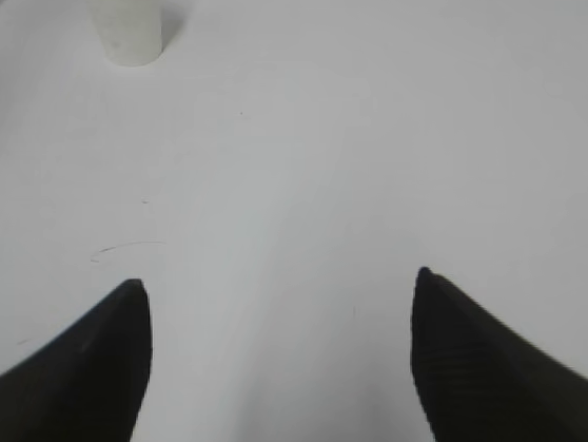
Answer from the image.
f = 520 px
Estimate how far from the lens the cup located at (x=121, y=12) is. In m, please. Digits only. 0.422
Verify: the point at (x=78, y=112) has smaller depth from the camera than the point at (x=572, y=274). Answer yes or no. No
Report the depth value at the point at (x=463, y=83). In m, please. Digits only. 0.488
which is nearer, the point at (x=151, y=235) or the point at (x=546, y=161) point at (x=151, y=235)
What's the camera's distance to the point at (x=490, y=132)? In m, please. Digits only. 0.454
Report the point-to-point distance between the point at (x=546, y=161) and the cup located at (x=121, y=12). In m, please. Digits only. 0.375
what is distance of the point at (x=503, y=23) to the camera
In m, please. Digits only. 0.545
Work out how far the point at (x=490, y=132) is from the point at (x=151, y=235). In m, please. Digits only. 0.299
